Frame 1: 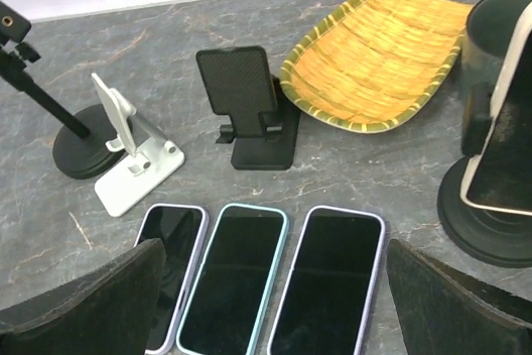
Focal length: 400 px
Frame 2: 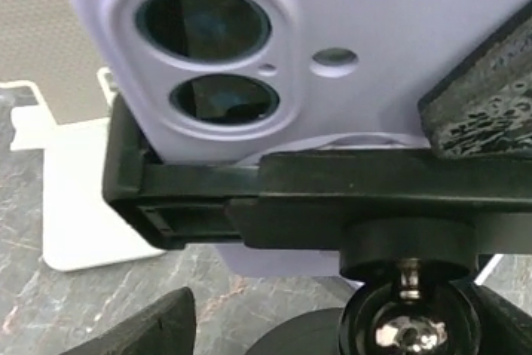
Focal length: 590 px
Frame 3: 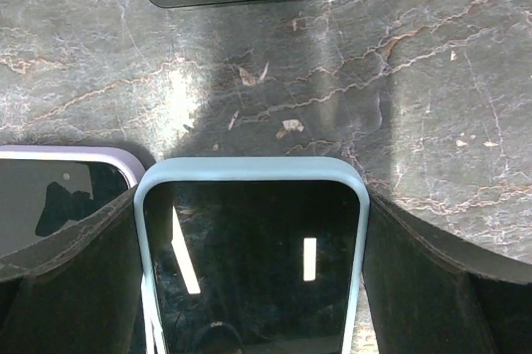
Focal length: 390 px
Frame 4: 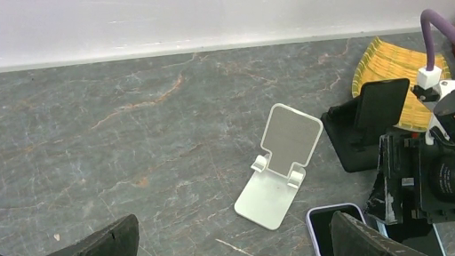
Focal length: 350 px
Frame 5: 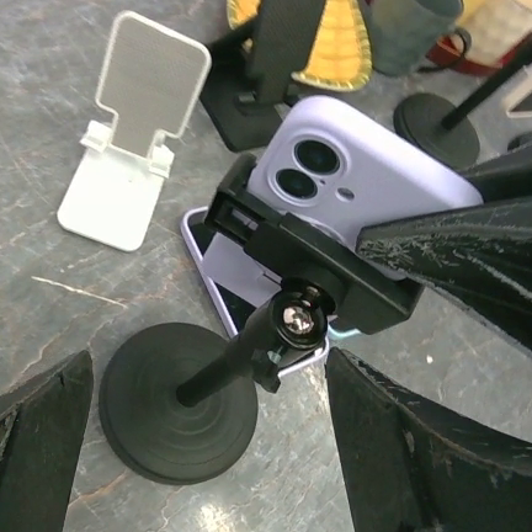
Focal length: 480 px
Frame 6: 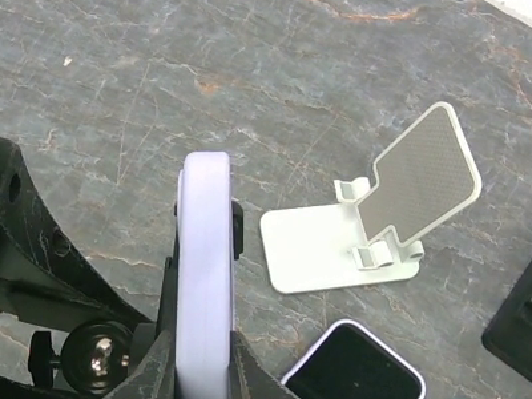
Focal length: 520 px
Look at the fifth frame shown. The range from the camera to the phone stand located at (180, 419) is 32.4 cm.
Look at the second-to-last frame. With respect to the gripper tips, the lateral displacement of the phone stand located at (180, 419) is 2.1 cm left.
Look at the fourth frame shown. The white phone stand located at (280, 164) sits 30.9 cm from the gripper's fingertips.
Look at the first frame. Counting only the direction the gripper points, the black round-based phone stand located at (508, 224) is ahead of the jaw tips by 10.5 cm.
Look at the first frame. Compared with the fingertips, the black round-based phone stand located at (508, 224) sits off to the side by 18.9 cm right.
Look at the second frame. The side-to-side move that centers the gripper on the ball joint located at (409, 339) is 1.5 cm right.
